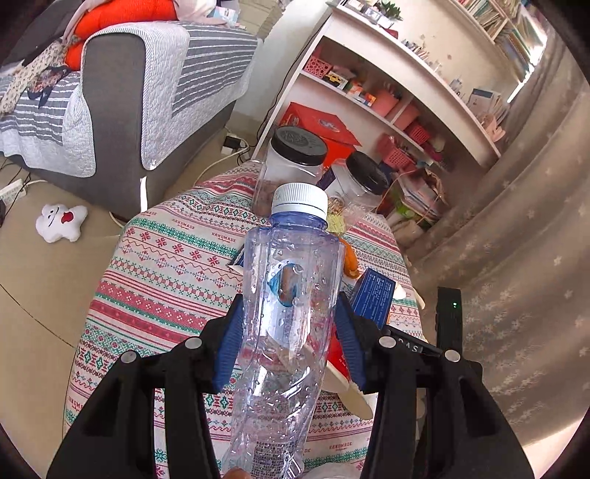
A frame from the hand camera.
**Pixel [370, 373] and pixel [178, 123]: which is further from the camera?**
That's pixel [178, 123].

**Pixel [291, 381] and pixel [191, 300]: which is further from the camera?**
That's pixel [191, 300].

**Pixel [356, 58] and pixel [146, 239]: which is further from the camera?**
That's pixel [356, 58].

